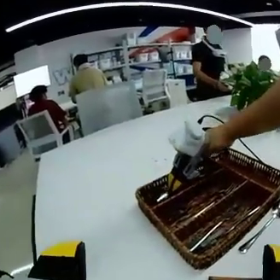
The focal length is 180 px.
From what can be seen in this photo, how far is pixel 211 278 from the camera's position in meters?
0.233

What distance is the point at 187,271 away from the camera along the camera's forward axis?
0.854 ft

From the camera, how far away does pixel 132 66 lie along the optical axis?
15.763 feet

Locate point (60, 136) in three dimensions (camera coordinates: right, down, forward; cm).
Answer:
(-88.2, -4.9, 184.2)

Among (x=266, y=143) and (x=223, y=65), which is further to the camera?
(x=223, y=65)

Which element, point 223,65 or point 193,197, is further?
point 223,65

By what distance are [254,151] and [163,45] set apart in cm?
508.3

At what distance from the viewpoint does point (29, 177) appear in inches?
98.25

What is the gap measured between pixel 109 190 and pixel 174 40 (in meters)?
5.722

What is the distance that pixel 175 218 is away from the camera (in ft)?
1.261

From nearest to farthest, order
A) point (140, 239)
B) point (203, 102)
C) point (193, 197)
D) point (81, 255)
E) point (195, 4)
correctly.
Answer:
point (81, 255)
point (140, 239)
point (193, 197)
point (203, 102)
point (195, 4)

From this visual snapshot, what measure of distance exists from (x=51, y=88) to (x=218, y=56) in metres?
4.438

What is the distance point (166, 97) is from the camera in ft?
9.912

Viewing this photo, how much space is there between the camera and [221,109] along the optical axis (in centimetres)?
106.6

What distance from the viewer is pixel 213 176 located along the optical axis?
461 mm

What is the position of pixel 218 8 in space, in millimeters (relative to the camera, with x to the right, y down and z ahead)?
(2005, -3977, 3910)

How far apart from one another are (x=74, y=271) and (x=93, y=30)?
546.8 cm
